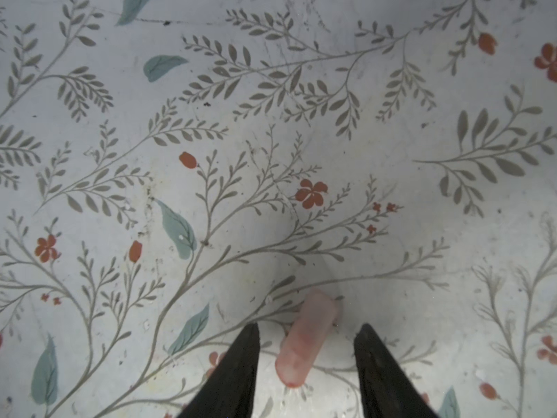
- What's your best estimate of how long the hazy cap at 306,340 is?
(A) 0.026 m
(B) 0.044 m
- B
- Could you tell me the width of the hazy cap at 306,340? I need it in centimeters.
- 1.7 cm
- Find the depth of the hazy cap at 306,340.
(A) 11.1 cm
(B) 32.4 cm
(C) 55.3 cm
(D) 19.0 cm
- A
